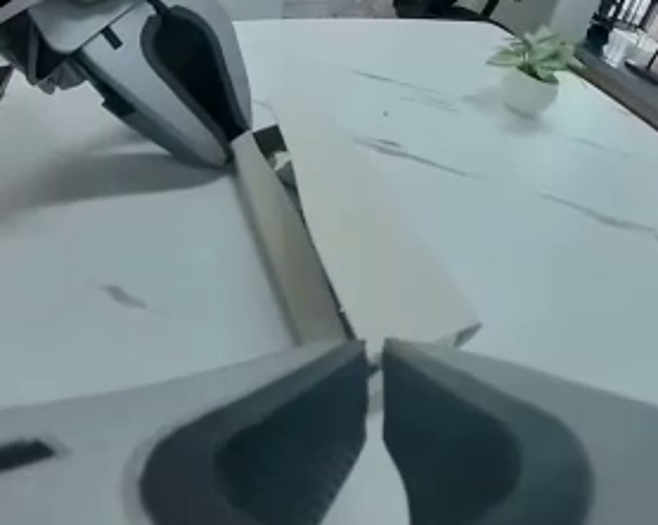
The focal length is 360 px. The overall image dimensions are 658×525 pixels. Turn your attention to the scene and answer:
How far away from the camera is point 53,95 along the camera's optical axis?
241mm

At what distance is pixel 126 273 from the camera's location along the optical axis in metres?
0.170

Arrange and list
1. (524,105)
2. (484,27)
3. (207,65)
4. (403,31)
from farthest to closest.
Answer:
(484,27)
(403,31)
(524,105)
(207,65)

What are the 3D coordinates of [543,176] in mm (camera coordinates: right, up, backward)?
(174, 64, -251)

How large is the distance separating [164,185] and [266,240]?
82 mm

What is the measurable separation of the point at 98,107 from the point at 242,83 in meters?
0.128

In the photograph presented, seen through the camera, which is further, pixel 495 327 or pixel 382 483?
pixel 495 327

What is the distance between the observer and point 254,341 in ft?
0.525

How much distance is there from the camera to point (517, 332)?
17.3cm

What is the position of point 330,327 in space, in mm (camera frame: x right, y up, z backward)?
(0, -28, -157)

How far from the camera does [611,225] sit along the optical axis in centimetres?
22.5

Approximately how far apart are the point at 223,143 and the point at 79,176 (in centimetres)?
9.6

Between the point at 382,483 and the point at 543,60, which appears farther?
the point at 543,60

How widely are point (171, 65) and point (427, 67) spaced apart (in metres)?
0.276

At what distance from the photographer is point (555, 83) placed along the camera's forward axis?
267mm

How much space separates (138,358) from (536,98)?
0.363 meters

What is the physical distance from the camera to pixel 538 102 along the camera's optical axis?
0.281 m

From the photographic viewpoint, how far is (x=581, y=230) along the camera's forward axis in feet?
0.719

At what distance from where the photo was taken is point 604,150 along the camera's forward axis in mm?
290

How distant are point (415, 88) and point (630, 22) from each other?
5.412 meters

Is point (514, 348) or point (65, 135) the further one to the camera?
point (65, 135)

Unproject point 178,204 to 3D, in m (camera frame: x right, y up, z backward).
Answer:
(-0.086, 0.030, -0.198)

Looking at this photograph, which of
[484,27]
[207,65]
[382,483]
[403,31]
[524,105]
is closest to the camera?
[382,483]
